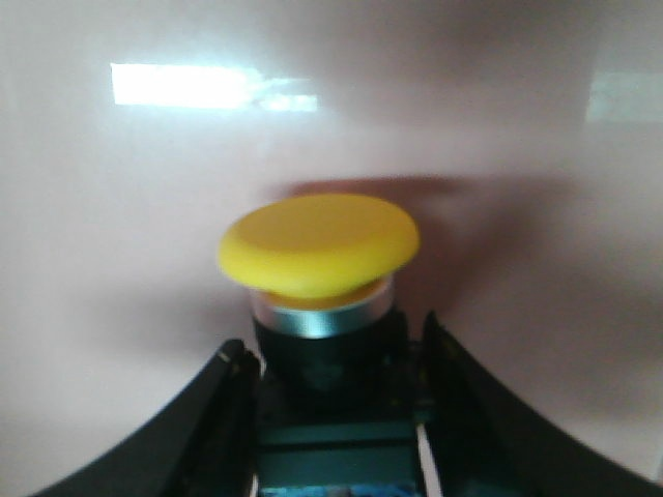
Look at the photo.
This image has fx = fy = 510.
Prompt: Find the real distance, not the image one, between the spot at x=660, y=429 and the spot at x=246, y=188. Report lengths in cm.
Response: 13.1cm

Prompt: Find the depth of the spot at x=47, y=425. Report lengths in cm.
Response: 15.0cm

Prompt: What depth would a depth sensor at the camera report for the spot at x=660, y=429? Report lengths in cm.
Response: 14.3cm

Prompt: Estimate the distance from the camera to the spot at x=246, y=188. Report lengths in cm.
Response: 12.3cm

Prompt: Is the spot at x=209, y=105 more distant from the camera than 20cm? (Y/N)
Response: N

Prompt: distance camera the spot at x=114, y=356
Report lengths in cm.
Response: 14.1cm

